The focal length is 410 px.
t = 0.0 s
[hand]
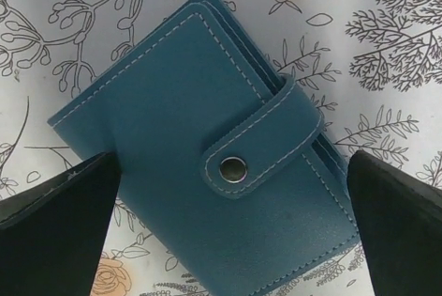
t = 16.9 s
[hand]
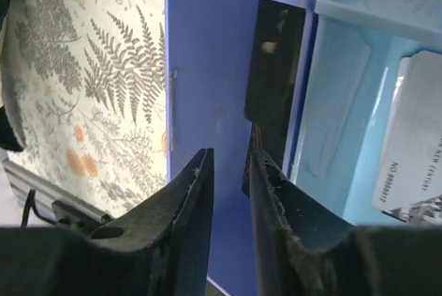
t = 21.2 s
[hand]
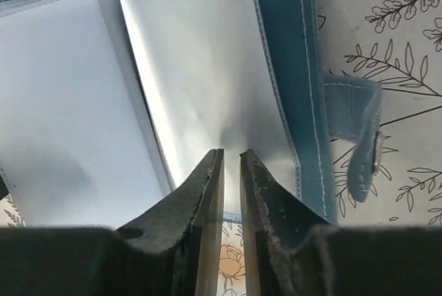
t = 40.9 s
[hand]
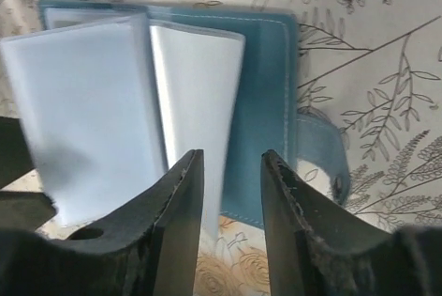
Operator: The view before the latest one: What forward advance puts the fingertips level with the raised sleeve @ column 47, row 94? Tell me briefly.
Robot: 2.0 centimeters from the fingertips.
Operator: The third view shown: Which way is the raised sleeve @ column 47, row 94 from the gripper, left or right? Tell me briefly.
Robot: Left, as far as I can tell.
